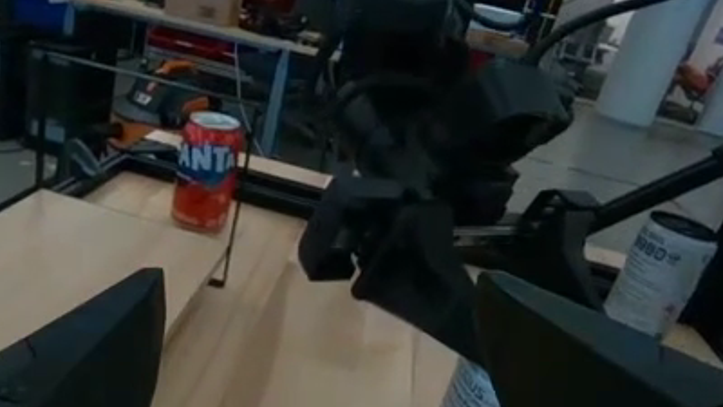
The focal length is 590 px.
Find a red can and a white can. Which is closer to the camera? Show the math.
Red can: pixel (212, 132), depth ≈ 61.6 cm
White can: pixel (673, 248), depth ≈ 49.4 cm
Compare the depths: 49.4 < 61.6
Closer: white can
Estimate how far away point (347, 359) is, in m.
0.50
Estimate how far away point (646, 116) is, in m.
4.61
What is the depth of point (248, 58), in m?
3.19
